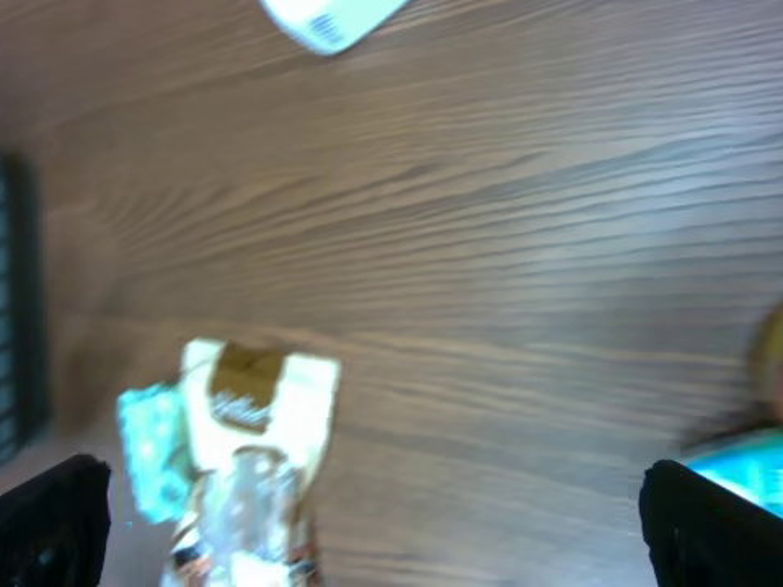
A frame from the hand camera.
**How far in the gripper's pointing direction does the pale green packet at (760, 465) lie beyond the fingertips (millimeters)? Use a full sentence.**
Projected onto the approach axis, the distance from the fingertips to the pale green packet at (760, 465) comes to 132 millimeters.

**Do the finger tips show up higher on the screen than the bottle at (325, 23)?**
No.

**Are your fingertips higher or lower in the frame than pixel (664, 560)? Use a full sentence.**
In the frame, the fingertips appear higher than pixel (664, 560).

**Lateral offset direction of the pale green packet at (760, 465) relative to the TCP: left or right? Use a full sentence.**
To center on the pale green packet at (760, 465), the arm must translate right.

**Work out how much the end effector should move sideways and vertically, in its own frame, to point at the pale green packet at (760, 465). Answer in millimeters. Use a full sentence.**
Aligning the claw with the pale green packet at (760, 465) in gripper coordinates takes 186 millimeters to the right and 117 millimeters down.

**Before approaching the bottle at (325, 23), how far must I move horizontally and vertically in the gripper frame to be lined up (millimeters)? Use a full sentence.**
In the tool frame, pointing the fingers straight at the bottle at (325, 23) calls for a shift of 44 millimeters to the left and 88 millimeters up.

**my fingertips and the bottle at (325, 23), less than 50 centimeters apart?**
yes

